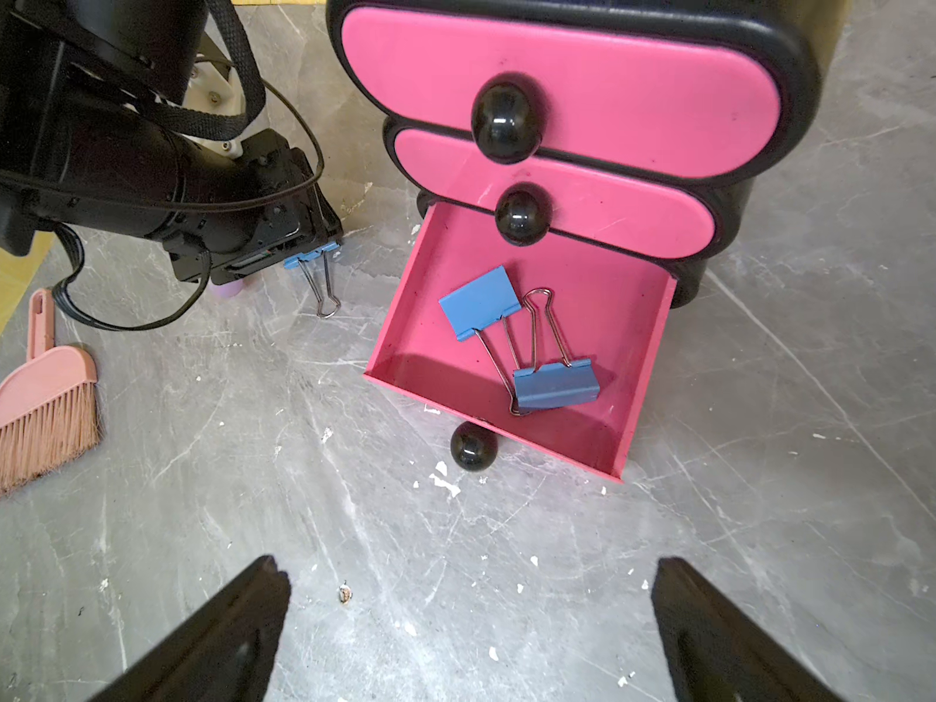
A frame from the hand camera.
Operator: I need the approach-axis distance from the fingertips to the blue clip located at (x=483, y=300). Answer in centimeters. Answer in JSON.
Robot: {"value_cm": 20.2}
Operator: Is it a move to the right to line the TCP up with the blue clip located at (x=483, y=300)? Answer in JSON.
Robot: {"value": true}
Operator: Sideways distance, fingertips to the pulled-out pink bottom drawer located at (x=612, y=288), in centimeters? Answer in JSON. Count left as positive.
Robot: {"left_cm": -10.2}
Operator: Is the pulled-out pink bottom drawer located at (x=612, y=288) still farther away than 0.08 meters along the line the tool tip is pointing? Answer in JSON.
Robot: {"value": true}
